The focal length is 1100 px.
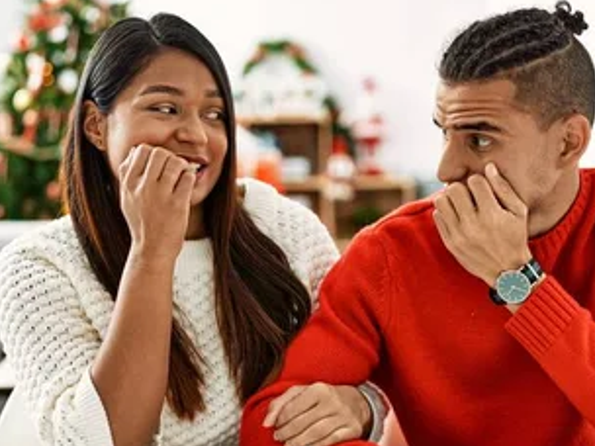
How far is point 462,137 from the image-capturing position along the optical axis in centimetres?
146

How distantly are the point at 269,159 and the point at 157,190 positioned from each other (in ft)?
16.2

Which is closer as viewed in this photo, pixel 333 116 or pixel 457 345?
pixel 457 345

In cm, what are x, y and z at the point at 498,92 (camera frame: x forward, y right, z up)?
(143, 26, 17)

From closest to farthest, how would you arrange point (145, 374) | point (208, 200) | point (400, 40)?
1. point (145, 374)
2. point (208, 200)
3. point (400, 40)

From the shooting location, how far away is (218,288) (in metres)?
1.59

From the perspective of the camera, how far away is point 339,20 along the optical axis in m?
6.76

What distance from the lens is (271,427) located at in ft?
4.33

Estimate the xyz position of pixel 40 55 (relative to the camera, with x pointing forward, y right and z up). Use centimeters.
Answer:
(551, -126, 82)

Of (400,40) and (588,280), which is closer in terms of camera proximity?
(588,280)

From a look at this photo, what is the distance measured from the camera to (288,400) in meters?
1.34

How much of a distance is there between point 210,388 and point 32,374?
0.84ft

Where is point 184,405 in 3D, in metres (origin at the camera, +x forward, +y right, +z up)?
(1.51, -0.15, -0.25)

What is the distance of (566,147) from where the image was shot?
58.8 inches

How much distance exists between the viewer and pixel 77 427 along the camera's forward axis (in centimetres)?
131

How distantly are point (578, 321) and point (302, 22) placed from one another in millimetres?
5646

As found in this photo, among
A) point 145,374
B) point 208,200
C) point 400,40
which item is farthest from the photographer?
point 400,40

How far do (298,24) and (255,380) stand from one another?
17.7ft

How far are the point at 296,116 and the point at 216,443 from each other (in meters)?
5.15

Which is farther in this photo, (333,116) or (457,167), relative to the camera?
(333,116)

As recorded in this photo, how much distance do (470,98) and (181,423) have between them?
0.59 metres

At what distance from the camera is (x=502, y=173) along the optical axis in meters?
1.45

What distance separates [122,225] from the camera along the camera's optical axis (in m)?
1.60
